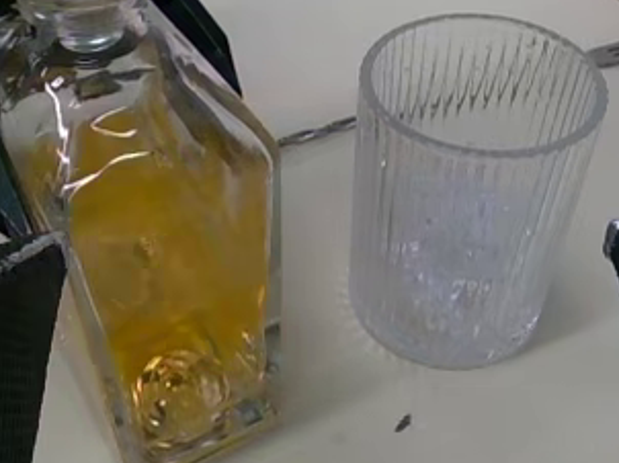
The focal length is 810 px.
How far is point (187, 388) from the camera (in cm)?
22.4
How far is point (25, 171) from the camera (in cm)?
18.1
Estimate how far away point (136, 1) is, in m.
0.18
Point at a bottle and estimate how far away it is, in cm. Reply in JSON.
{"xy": [142, 160], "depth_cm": 17.6}
